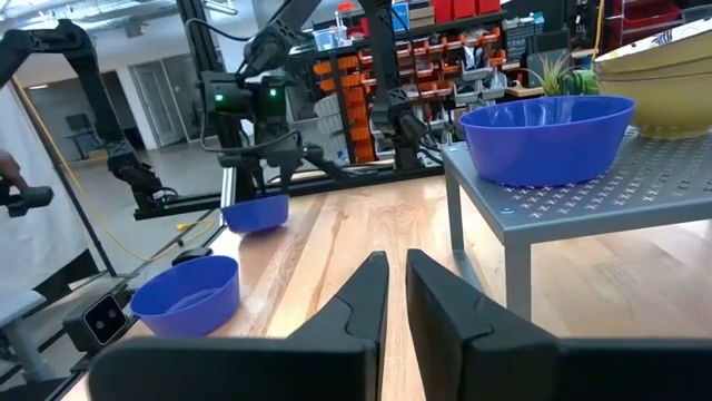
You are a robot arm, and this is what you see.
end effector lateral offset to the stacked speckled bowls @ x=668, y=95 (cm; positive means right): 22.4
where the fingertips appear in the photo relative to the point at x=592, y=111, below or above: below
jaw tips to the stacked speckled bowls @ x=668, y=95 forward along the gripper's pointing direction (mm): 184
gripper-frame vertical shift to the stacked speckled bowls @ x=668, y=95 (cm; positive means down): -3.7
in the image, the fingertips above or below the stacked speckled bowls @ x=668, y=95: below
